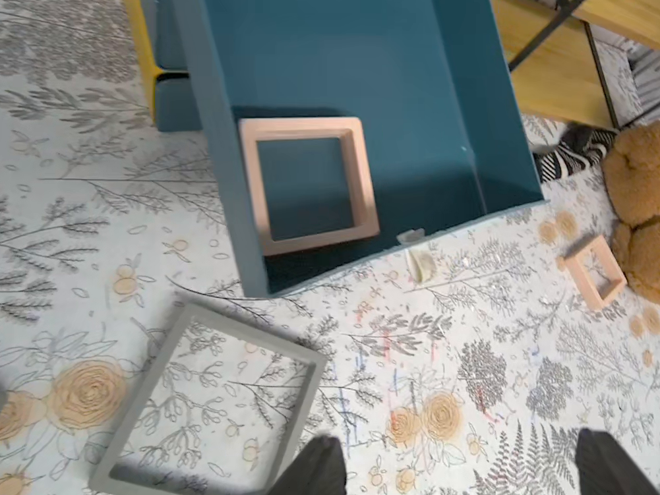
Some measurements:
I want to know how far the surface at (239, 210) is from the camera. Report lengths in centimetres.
22.3 centimeters
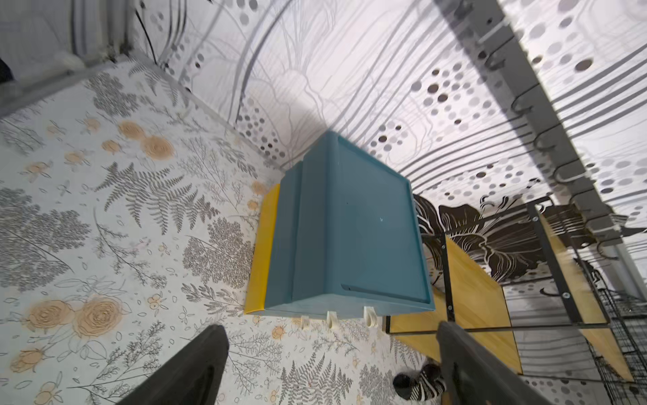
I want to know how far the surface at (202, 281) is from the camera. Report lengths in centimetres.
34.9 centimeters
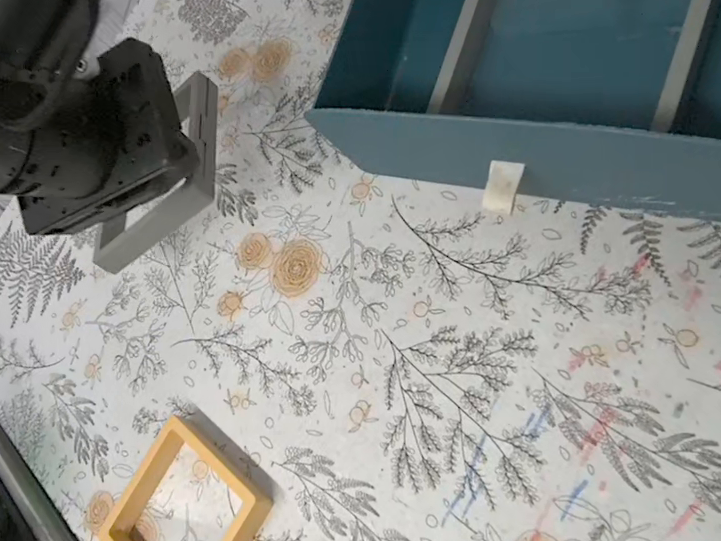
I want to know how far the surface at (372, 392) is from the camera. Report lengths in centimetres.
40.7 centimeters
